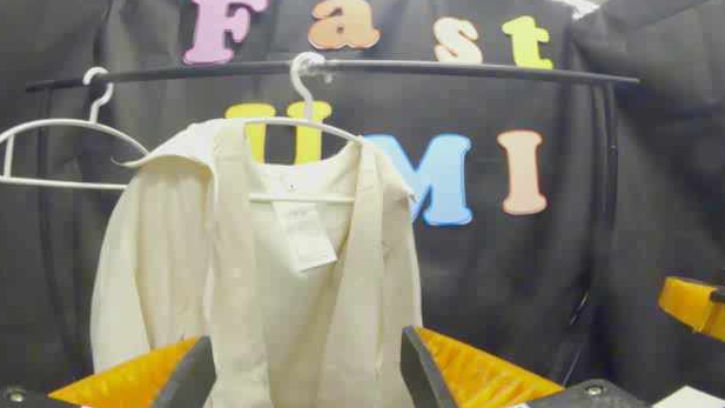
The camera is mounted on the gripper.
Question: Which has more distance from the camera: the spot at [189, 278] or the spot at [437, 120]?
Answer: The spot at [437, 120]

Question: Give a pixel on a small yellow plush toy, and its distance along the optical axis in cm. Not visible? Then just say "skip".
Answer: skip

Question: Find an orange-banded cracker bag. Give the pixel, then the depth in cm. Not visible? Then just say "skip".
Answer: skip

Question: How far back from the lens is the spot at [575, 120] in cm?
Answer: 99.7 cm

